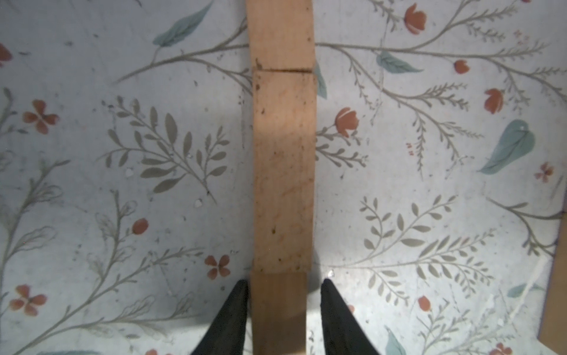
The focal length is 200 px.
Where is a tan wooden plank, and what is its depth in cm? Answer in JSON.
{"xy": [280, 20], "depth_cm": 7.1}
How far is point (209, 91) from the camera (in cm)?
8.4
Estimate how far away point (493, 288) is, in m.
0.110
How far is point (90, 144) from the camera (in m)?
0.082
